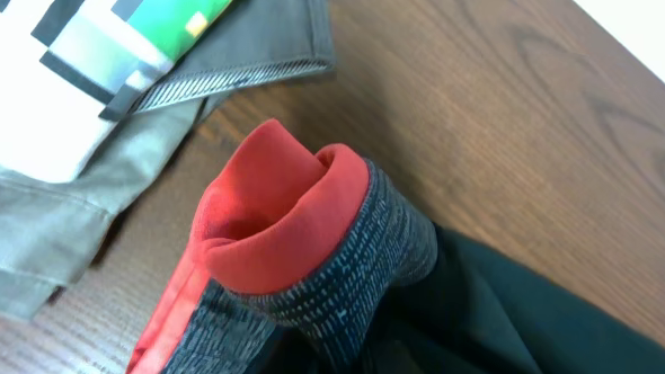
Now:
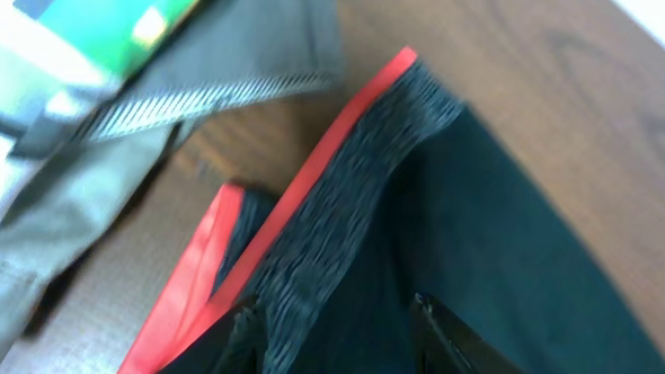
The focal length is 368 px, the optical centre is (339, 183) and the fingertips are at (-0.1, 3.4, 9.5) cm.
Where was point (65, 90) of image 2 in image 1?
[138, 70]
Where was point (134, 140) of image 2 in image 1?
[172, 112]
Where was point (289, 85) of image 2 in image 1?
[292, 70]
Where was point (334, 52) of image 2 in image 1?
[327, 44]
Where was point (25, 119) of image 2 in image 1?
[113, 90]
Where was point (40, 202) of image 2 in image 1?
[103, 158]
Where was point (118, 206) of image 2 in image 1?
[162, 164]
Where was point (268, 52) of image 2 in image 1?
[277, 44]
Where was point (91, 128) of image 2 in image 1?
[143, 102]
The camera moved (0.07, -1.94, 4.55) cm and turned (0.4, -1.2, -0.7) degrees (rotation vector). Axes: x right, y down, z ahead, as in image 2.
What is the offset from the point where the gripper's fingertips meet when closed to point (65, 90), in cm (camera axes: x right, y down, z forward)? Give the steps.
Match in image 1: (138, 70)
Lens distortion: small
Without the rotation = (138, 70) rotated by (-0.4, 1.2, 0.7) degrees = (150, 72)
Parallax in x = 150 - 65 = 85 px
Pixels from centre = 150 - 339 = -189 px
Depth = (focal length × move right - pixels from centre × move ahead) / parallax = (368 × 0.07 - (-189) × 4.55) / 85 = (25.76 - (-859.95)) / 85 = 885.71 / 85 = 10.4 cm
Right of the camera ≈ -7.9 cm
Down from the camera ≈ -2.7 cm
From the fingertips = (right, down, depth) - fingertips = (-7.9, -2.7, 10.4) - (-0.1, 3.4, 9.5) = (-7.8, -6.1, 0.9) cm
Between the fingers? no
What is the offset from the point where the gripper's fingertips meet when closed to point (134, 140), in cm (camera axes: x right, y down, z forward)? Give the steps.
Match in image 1: (172, 112)
Lens distortion: small
Without the rotation = (172, 112) rotated by (-0.4, 1.2, 0.7) degrees = (182, 113)
Parallax in x = 182 - 134 = 48 px
Pixels from centre = 182 - 339 = -157 px
Depth = (focal length × move right - pixels from centre × move ahead) / parallax = (368 × 0.07 - (-157) × 4.55) / 48 = (25.76 - (-714.35)) / 48 = 740.11 / 48 = 15.4 cm
Right of the camera = (x - centre x) × depth / focal length = (134 - 339) × 15.4 / 368 = -8.6 cm
Down from the camera = (y - centre y) × depth / focal length = (140 - 183) × 15.4 / 368 = -1.8 cm
From the fingertips = (right, down, depth) - fingertips = (-8.6, -1.8, 15.4) - (-0.1, 3.4, 9.5) = (-8.5, -5.2, 5.9) cm
Between the fingers? no
